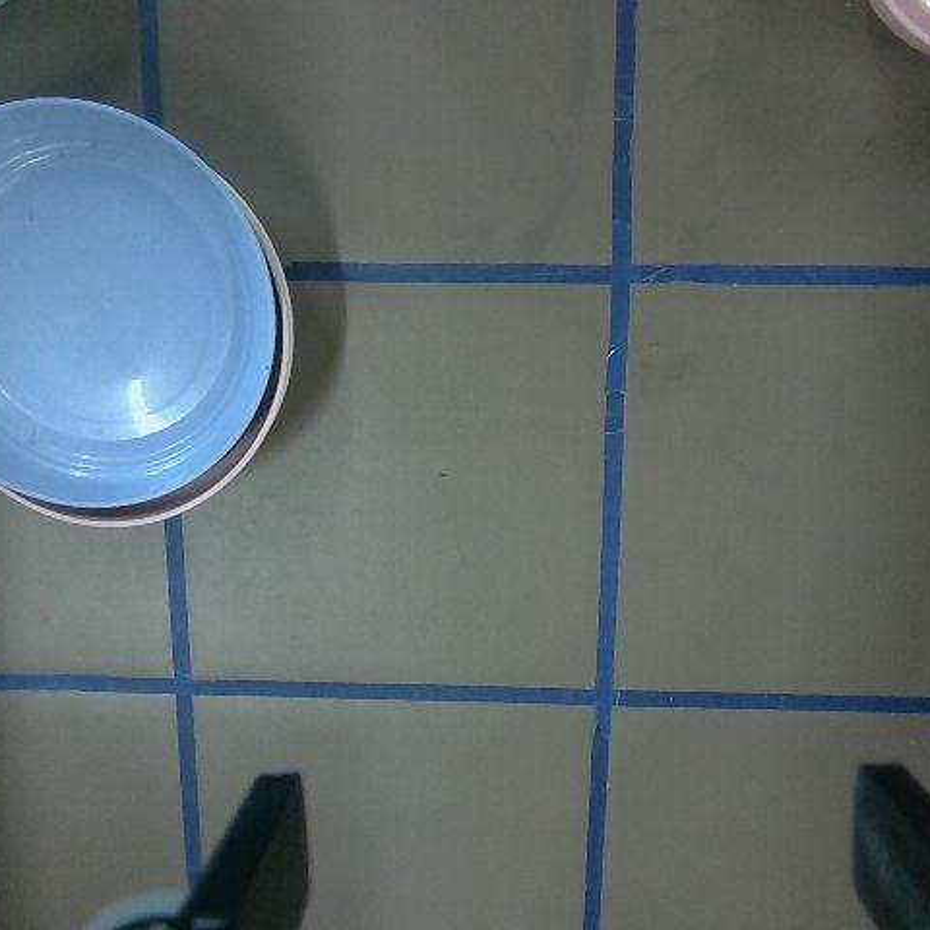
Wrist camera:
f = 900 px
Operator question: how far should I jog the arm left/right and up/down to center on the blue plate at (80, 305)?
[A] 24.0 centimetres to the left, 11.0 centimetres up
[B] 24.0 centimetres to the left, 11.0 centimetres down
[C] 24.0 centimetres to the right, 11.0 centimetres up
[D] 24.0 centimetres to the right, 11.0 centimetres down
[A] 24.0 centimetres to the left, 11.0 centimetres up

